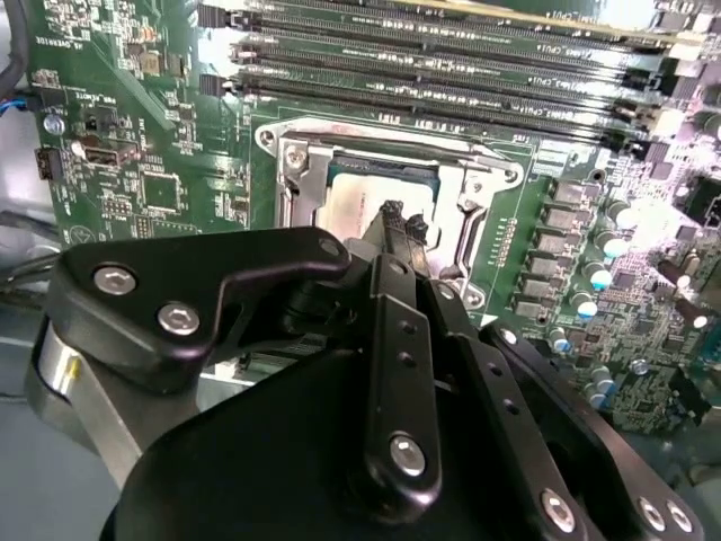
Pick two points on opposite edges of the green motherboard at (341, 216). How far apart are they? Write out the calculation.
Real size ~ 26.6 cm
Edges: (56, 216), (713, 216)
Apparent size = 713 - 56 = 657 px
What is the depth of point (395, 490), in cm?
5.7
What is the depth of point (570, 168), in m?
0.17
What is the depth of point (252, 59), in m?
0.15
